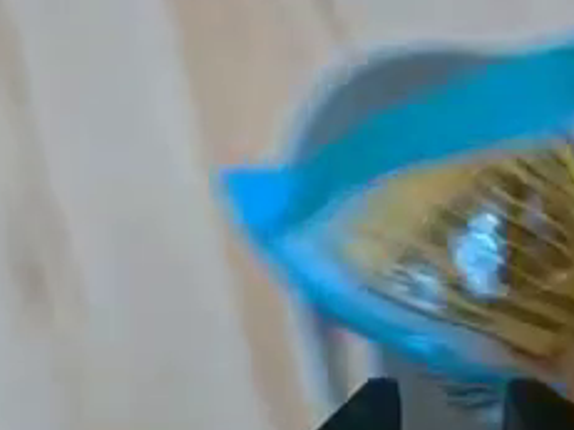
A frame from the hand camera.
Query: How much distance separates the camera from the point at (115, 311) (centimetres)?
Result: approximately 22.1 cm
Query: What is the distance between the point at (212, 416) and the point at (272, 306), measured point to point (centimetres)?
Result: approximately 3.4 cm
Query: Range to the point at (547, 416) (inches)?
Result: approximately 3.5 in
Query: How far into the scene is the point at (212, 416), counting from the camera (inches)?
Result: approximately 8.5 in
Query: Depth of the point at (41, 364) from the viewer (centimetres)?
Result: approximately 22.7 cm
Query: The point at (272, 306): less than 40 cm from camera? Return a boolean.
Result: true
